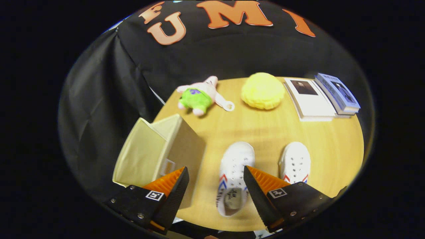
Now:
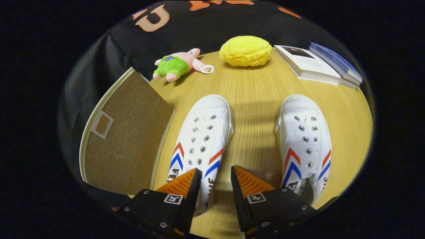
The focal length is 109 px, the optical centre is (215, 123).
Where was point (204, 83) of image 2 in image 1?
[228, 121]
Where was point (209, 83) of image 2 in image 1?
[232, 122]
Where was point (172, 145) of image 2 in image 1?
[212, 173]
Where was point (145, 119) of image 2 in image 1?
[191, 156]
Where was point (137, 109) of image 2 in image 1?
[186, 149]
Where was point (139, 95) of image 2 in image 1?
[187, 138]
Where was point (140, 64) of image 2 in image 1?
[153, 81]
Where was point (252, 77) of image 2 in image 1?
[267, 120]
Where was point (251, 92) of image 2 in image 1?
[266, 134]
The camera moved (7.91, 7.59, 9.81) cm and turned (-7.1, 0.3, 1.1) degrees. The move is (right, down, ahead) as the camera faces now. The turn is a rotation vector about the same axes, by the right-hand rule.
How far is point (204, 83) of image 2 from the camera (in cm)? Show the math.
In image 1: (228, 121)
Lens distortion: too large to triangulate
Estimated depth ≈ 30.8 cm
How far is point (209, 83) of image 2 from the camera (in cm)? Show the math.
In image 1: (232, 122)
Lens distortion: too large to triangulate
Estimated depth ≈ 29.9 cm
